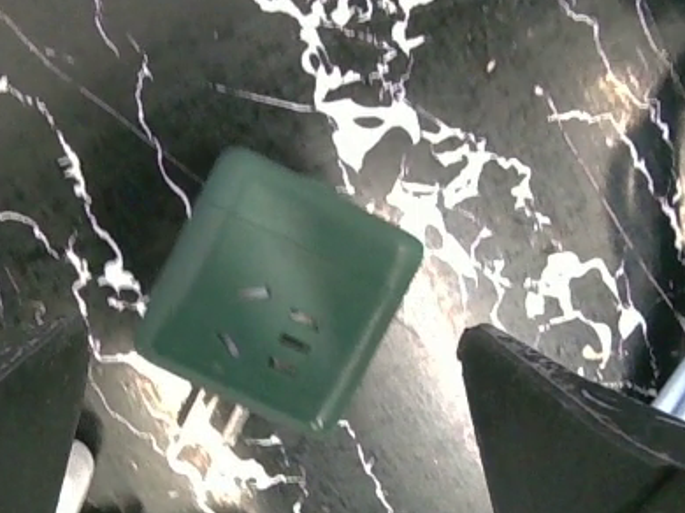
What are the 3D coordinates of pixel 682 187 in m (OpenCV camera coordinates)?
(0.113, -0.023, 0.236)

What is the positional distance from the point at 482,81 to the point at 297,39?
0.060 m

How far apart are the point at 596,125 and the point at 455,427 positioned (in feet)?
0.361

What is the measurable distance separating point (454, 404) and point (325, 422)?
7.7 cm

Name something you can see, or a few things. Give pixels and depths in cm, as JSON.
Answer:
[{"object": "dark green cube plug adapter", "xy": [281, 287], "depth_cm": 16.1}]

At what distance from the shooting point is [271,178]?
0.521ft

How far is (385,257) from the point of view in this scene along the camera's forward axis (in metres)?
0.164

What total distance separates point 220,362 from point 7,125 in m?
0.106

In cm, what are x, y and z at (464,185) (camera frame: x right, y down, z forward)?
(3.9, -2.3, 22.5)

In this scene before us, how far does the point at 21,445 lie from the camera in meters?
0.108

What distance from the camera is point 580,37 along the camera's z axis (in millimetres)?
225

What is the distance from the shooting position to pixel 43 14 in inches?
7.88

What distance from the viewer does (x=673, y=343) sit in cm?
24.3

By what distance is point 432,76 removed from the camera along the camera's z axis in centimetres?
21.9

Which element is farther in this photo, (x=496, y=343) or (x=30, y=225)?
(x=30, y=225)

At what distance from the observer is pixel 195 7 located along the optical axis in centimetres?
20.6

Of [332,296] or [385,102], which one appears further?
[385,102]

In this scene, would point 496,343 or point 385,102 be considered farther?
point 385,102
